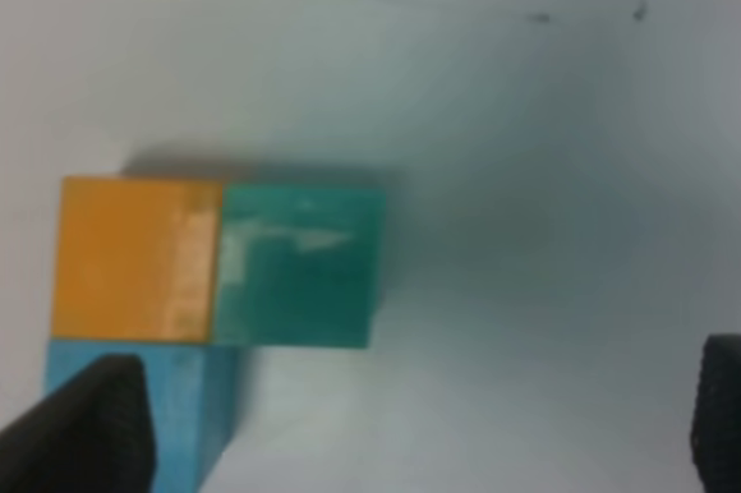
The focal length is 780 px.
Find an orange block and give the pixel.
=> (136, 258)
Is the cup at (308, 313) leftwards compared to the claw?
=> This photo doesn't show any cup.
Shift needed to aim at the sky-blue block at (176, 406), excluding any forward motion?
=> left: 0.053 m, down: 0.052 m
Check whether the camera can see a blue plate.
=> no
